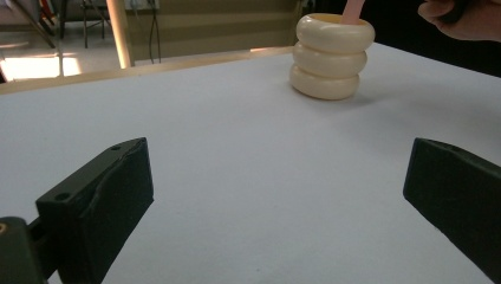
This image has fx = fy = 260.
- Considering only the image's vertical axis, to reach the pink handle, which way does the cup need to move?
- Up.
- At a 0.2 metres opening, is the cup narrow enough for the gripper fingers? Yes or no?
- Yes.
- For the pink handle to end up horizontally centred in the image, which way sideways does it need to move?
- Left.
